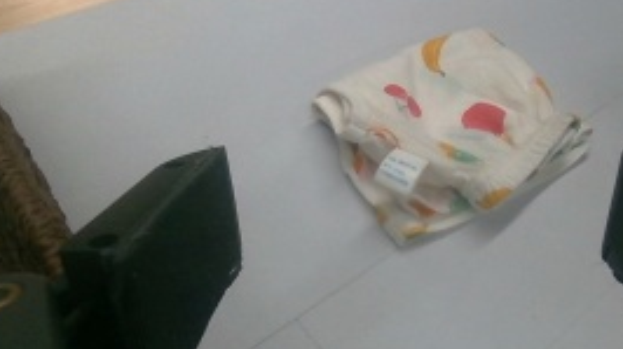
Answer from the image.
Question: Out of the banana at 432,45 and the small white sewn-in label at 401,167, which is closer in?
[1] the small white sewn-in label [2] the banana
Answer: [1] the small white sewn-in label

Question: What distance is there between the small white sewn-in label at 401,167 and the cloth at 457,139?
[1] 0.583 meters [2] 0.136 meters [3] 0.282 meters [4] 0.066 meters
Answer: [4] 0.066 meters

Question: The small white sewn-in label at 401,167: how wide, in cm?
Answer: 2.1 centimeters

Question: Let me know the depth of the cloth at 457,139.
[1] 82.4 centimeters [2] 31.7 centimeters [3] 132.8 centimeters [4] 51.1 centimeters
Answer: [2] 31.7 centimeters

